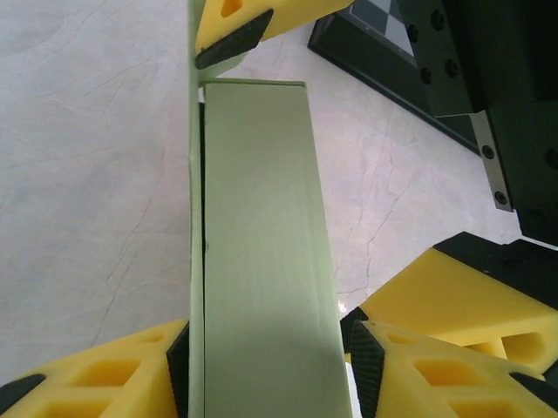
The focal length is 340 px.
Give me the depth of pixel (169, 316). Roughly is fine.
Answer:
Close to 187 mm.
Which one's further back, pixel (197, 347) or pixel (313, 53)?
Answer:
Pixel (313, 53) is further.
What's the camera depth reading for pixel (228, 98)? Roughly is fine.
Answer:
The depth is 99 mm.
